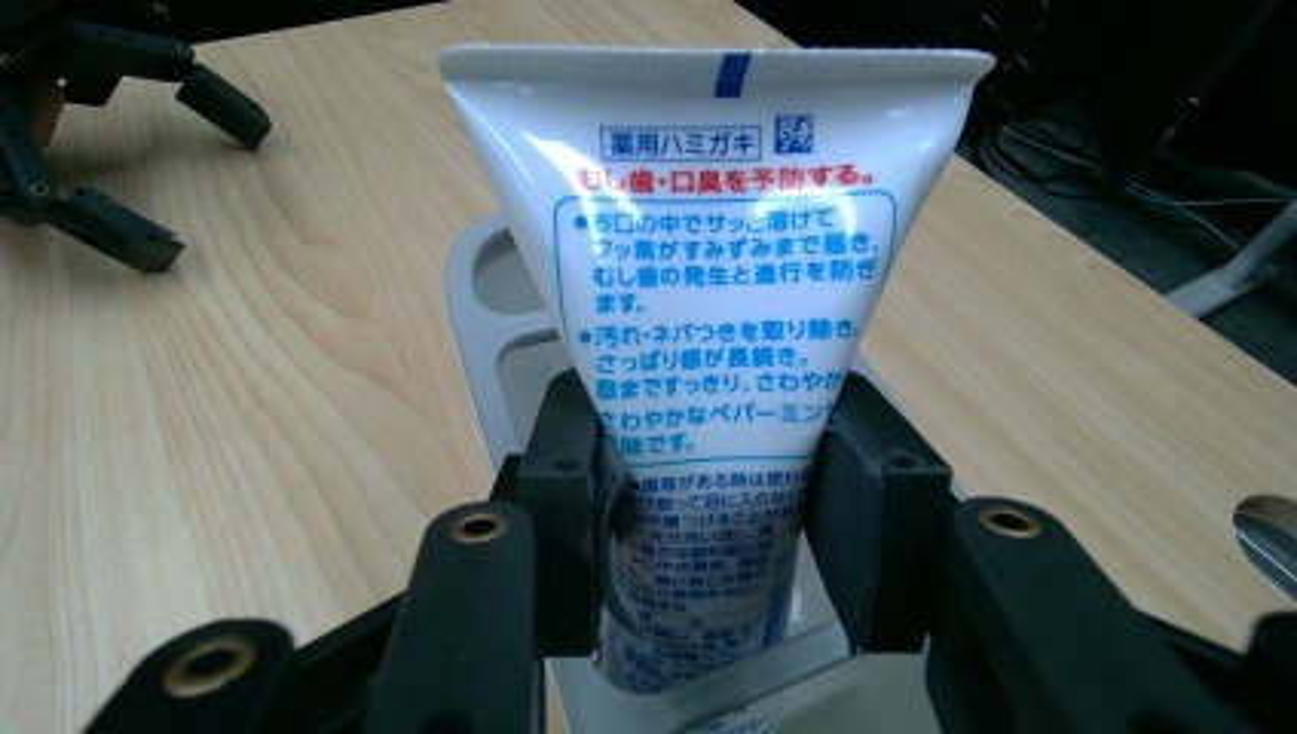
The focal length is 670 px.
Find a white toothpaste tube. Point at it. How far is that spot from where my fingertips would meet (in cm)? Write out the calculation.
Where the fingertips would meet: at (699, 417), depth ~ 11.2 cm
White toothpaste tube: at (714, 175), depth ~ 7.7 cm
Ahead = object depth - fingertip depth = 7.7 - 11.2 = -3.5 cm
Right of the fingertips ~ -0.1 cm
Down from the fingertips ~ -3.1 cm
Distance = sqrt(ahead**2 + right**2 + down**2) = sqrt((-3.5)**2 + (-0.1)**2 + (-3.1)**2) = 4.7 cm
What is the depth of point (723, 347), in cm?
8.1
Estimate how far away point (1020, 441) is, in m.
0.270
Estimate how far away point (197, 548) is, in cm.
21.6
